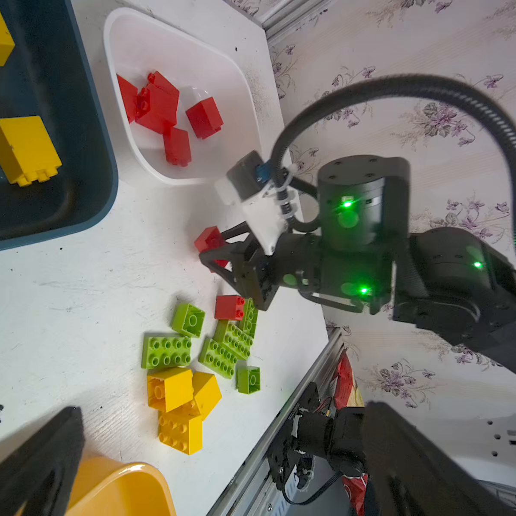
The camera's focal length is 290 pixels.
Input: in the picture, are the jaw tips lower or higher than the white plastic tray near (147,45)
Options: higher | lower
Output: lower
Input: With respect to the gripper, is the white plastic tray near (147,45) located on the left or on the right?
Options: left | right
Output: left
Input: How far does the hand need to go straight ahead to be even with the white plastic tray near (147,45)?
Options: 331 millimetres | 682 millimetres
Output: 331 millimetres
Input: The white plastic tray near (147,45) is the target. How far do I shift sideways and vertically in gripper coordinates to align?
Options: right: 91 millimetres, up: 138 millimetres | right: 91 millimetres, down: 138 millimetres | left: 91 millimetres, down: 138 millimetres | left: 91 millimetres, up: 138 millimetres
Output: left: 91 millimetres, up: 138 millimetres
